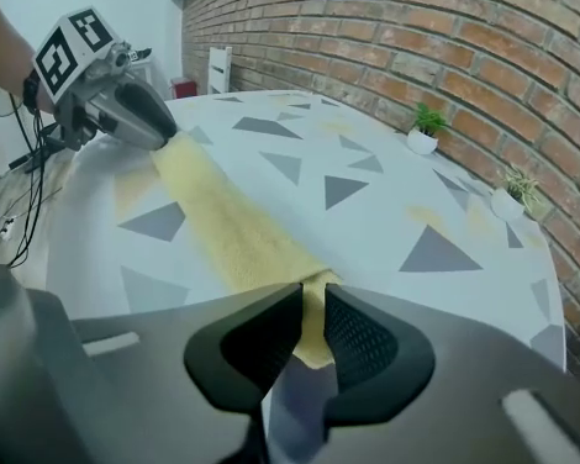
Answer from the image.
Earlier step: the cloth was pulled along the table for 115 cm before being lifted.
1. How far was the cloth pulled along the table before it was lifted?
It was pulled 115 cm before being lifted.
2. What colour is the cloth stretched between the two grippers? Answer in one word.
Yellow
3. What is the distance between the camera and the towel located at (x=226, y=217) (centimetres)?
It's about 14.7cm away.
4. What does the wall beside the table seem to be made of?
It seems to be made of bricks.
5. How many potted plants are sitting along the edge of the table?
Two plants
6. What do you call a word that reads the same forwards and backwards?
A palindrome
